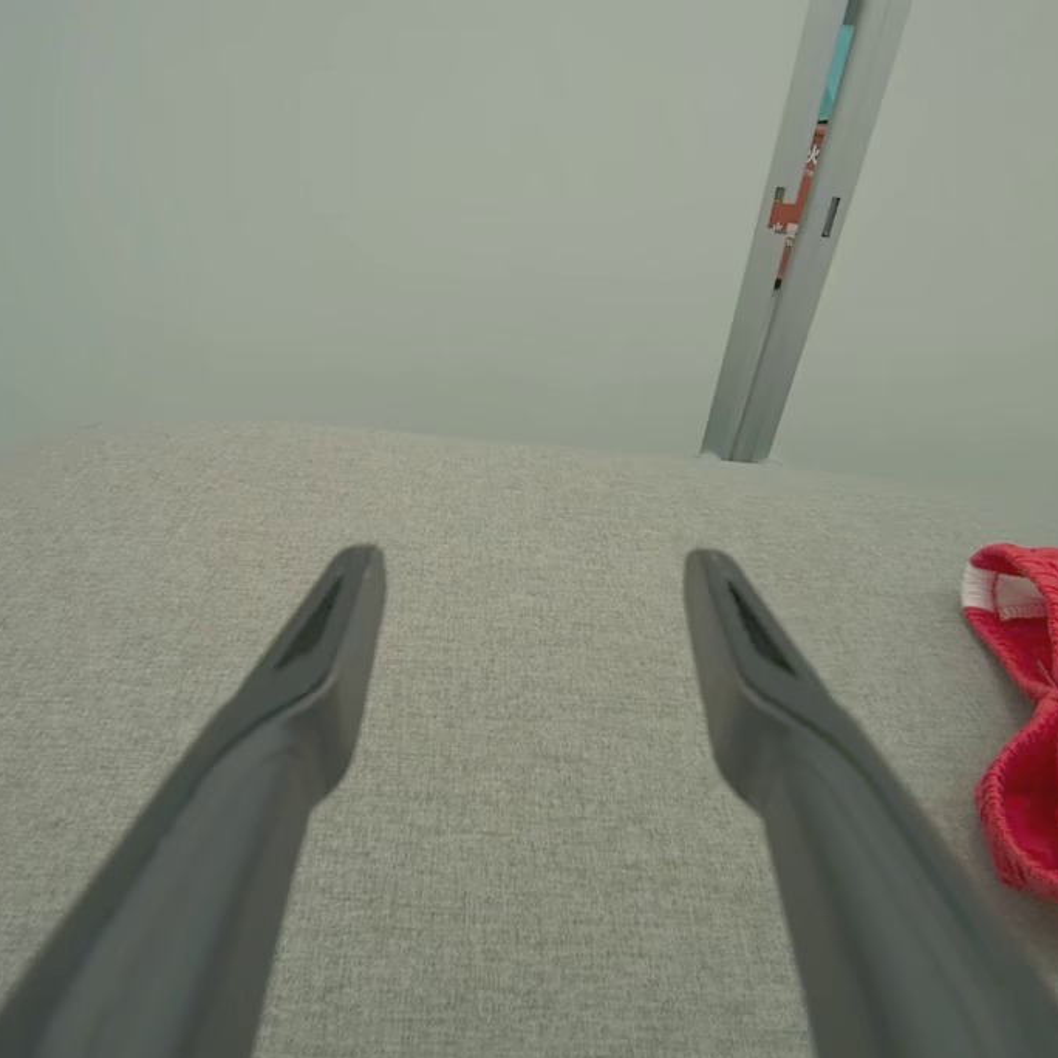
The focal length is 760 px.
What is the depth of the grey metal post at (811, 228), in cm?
70.2
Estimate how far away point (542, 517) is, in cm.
38.1
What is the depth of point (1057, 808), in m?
0.226
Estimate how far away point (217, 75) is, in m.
0.629
